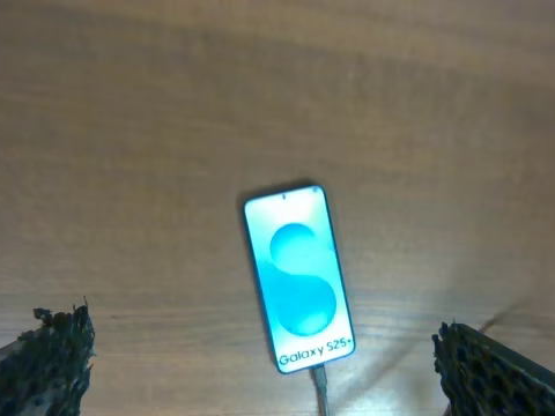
- sensor-to-point (392, 213) distance: 36.2 cm
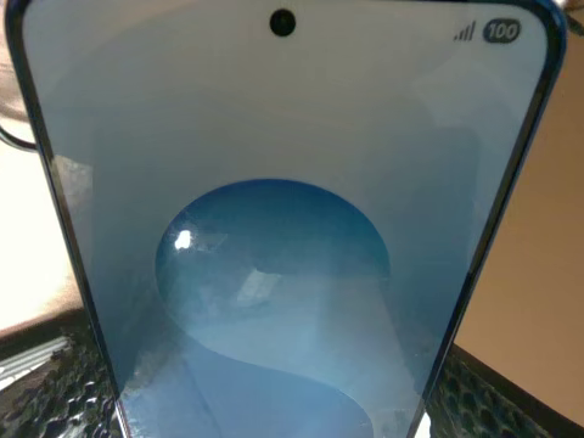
- sensor-to-point (545, 324) distance: 72.4 cm
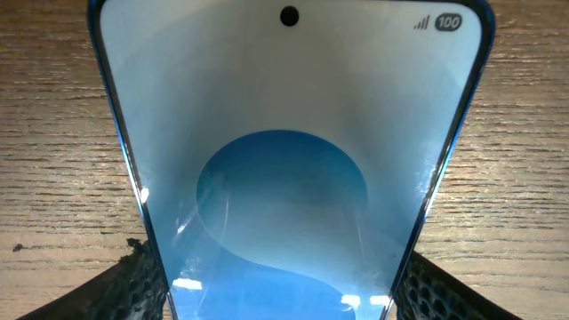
- sensor-to-point (293, 122) distance: 6.1 cm
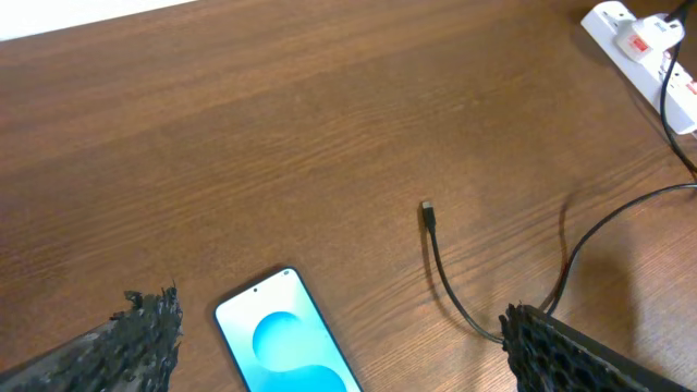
- sensor-to-point (320, 225) distance: 33.2 cm
